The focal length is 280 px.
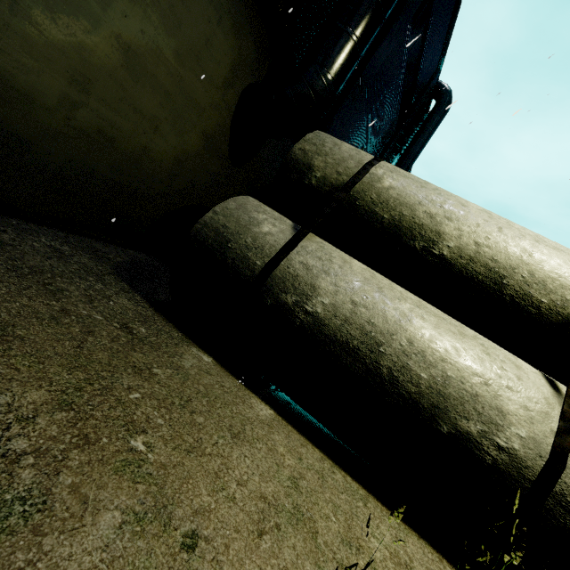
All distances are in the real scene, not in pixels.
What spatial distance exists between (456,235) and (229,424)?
11.5 feet

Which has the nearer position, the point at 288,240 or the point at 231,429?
the point at 231,429

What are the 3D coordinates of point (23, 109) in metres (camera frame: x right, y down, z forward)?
(-3.05, -2.05, 3.32)

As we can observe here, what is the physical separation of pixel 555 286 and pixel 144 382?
14.8 ft

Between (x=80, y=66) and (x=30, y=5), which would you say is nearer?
(x=30, y=5)

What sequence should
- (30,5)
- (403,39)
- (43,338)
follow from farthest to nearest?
(403,39)
(30,5)
(43,338)

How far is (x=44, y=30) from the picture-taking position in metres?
3.11

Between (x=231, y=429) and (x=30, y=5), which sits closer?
(x=231, y=429)

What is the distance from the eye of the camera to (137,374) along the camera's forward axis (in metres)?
2.33

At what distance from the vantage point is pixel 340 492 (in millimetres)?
2504

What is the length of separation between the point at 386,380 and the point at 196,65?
5.52 m

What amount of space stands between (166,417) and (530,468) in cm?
304

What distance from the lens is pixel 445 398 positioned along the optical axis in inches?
105

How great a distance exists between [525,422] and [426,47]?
1633cm

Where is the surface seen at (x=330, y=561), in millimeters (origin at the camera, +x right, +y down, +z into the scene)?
(292, 1762, 1815)

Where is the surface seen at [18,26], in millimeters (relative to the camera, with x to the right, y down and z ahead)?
(-2753, -2670, 2941)

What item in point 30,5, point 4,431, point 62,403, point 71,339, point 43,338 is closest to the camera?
point 4,431

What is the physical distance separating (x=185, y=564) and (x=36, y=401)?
3.88 ft

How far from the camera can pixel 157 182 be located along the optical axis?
5344 millimetres

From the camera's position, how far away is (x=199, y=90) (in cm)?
500

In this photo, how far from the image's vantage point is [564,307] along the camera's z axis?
329 cm

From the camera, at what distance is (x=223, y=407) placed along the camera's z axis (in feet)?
8.60

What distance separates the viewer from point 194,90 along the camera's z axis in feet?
16.1
